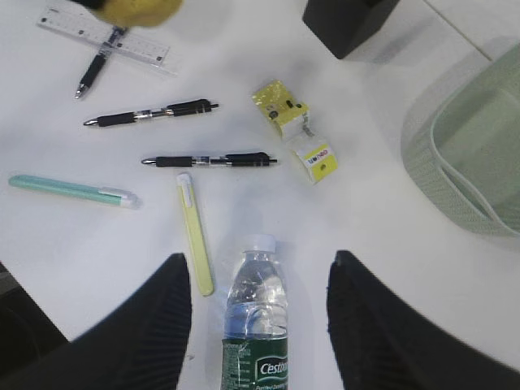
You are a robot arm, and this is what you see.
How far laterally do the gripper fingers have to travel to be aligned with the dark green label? Left: 0.001 meters.
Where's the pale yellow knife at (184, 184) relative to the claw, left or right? Left.
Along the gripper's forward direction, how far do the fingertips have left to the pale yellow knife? Approximately 0.285 meters.
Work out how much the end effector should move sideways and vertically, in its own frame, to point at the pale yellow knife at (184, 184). Left: 0.072 meters, then down: 0.107 meters.
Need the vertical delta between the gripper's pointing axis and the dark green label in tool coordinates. Down: 0.214 meters.
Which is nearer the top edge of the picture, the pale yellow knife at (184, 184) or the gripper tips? The pale yellow knife at (184, 184).
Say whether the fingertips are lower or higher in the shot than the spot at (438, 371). Higher.
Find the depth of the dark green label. Approximately 0.345 meters.
